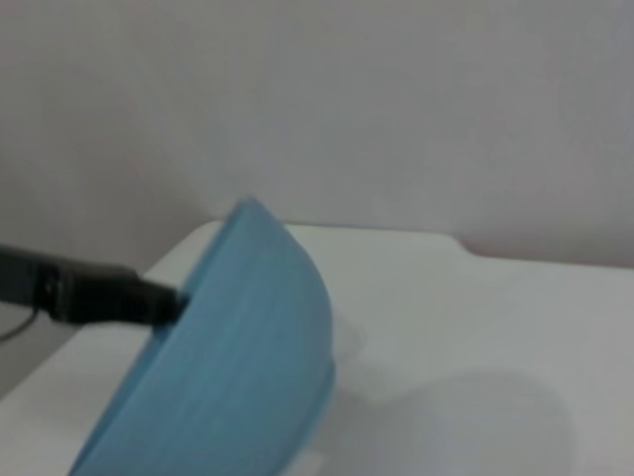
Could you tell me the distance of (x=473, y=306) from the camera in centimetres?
55.1

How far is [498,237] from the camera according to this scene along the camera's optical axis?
24.26 inches

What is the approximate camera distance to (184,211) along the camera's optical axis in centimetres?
92.0

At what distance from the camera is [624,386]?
0.427 m

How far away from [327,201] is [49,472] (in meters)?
0.339

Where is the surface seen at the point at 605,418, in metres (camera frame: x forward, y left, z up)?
(0.414, -0.151, -0.095)

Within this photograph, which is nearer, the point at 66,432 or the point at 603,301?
the point at 603,301

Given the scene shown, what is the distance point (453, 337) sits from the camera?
532mm

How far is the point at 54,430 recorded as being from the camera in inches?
27.67

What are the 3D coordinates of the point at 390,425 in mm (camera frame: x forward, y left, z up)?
(488, -46, -118)

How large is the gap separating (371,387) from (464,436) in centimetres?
9.3

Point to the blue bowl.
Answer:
(224, 382)

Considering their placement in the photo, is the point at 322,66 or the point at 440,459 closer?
the point at 440,459

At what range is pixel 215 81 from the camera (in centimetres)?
71.5

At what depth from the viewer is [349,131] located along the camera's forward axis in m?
0.644

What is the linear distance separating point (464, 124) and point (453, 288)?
0.396 feet

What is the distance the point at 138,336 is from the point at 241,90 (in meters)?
0.270
